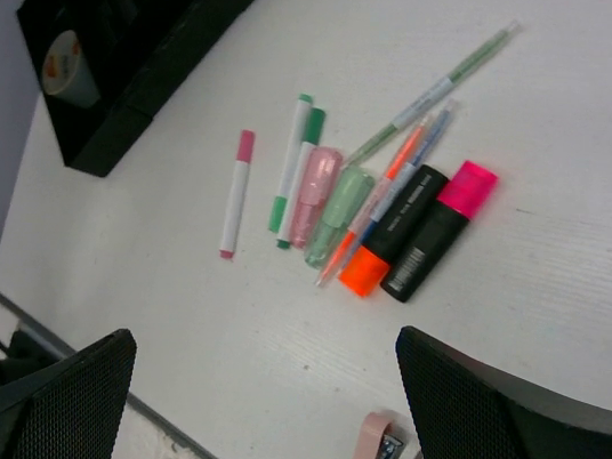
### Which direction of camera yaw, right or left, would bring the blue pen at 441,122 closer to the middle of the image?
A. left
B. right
B.

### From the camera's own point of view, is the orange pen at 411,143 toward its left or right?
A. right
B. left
A.

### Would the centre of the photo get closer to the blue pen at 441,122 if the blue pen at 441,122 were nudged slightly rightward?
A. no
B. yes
A.

